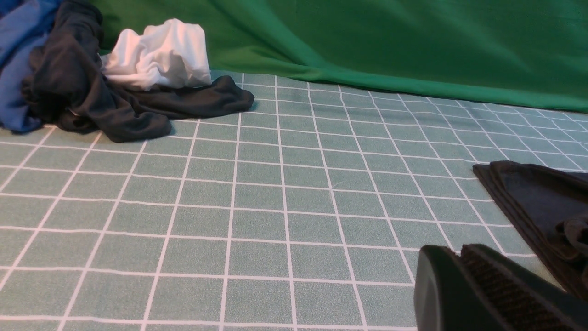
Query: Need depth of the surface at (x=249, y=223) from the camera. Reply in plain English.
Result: The image puts the surface at (x=249, y=223) at a depth of 35 centimetres.
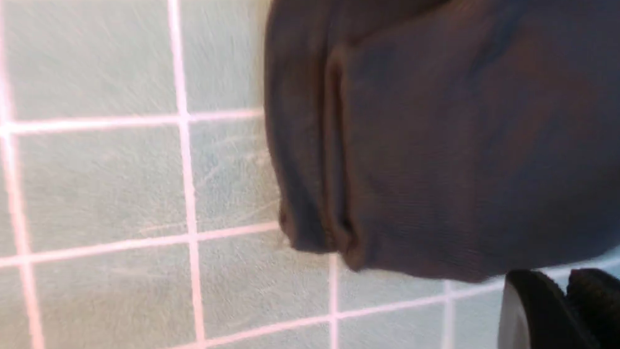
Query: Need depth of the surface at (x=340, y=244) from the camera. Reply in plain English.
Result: The image puts the surface at (x=340, y=244) at a depth of 20 centimetres.
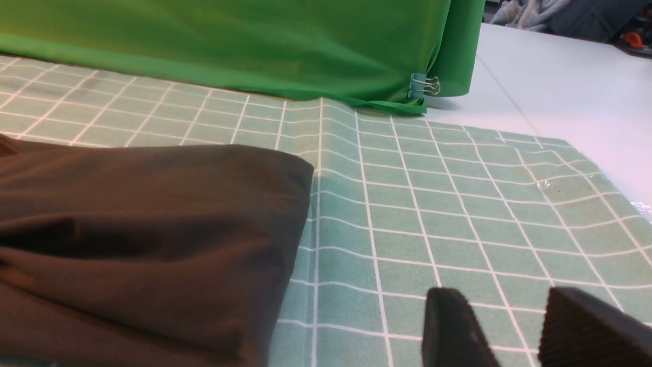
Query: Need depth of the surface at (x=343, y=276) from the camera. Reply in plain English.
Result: The image puts the surface at (x=343, y=276) at a depth of 36 centimetres.
